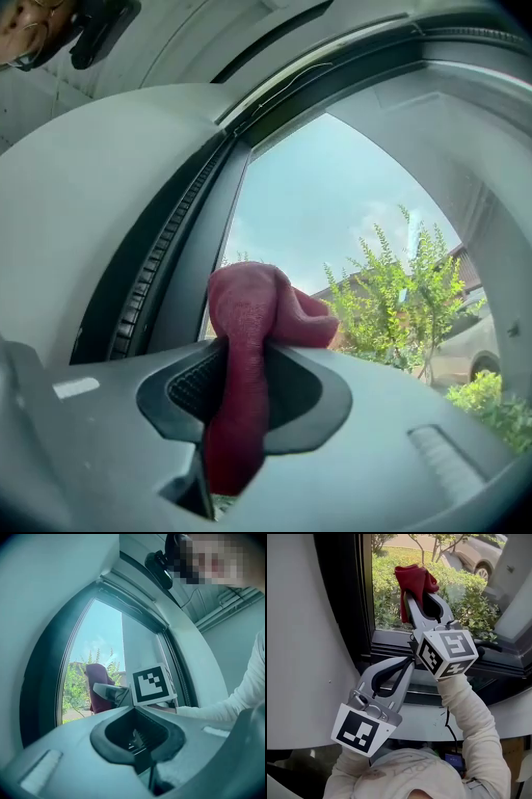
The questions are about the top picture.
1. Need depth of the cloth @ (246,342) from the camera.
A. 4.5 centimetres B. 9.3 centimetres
B
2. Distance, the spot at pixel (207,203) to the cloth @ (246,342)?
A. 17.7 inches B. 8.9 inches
B
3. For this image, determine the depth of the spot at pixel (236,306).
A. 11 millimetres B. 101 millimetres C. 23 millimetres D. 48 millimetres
B
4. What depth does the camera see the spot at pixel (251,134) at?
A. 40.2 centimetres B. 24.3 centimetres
A
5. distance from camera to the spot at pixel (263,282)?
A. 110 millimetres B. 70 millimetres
A
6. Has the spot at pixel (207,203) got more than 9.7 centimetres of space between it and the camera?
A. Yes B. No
A
